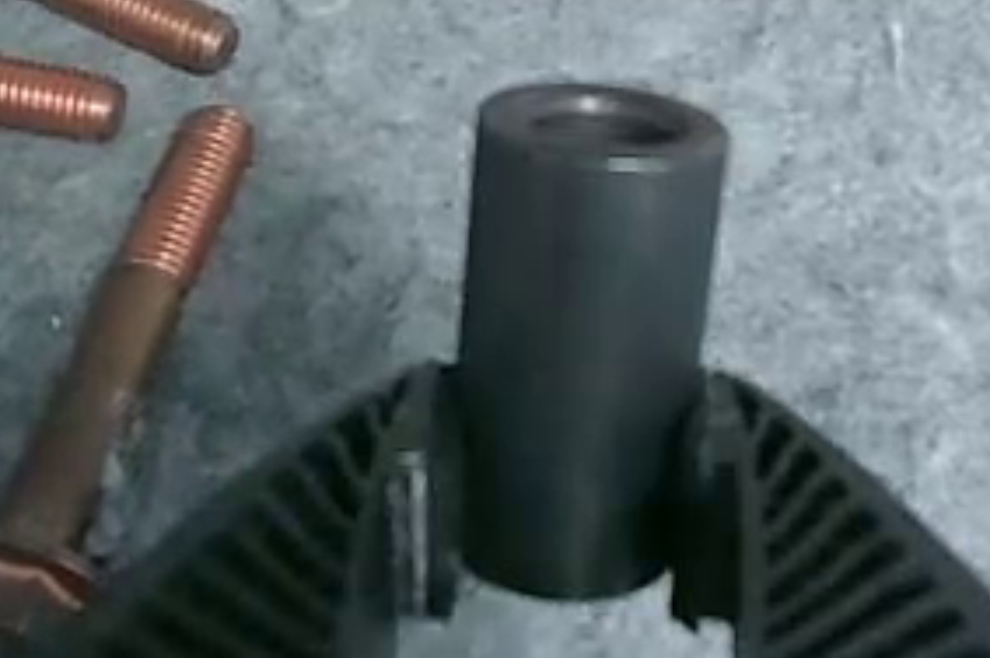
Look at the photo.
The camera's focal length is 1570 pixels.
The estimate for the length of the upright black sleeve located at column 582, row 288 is 4 cm.
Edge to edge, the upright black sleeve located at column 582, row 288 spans 2 cm.
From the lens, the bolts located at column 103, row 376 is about 19 cm away.
